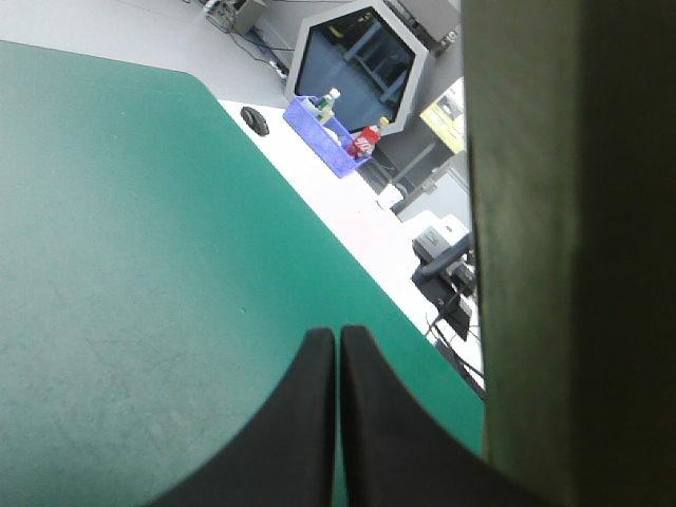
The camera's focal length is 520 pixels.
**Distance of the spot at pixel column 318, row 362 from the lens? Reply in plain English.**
The camera is separated from the spot at pixel column 318, row 362 by 9.7 cm.

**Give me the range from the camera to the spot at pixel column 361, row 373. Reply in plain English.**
The scene depth at the spot at pixel column 361, row 373 is 9.3 cm.

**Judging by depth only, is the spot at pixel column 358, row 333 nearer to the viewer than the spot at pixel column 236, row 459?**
no

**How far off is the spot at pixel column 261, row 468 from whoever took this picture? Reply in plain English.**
Looking through the camera, the spot at pixel column 261, row 468 is about 6.6 cm away.

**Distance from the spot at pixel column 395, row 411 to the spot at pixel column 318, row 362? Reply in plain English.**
The real-world distance between the spot at pixel column 318, row 362 and the spot at pixel column 395, row 411 is approximately 2.0 cm.

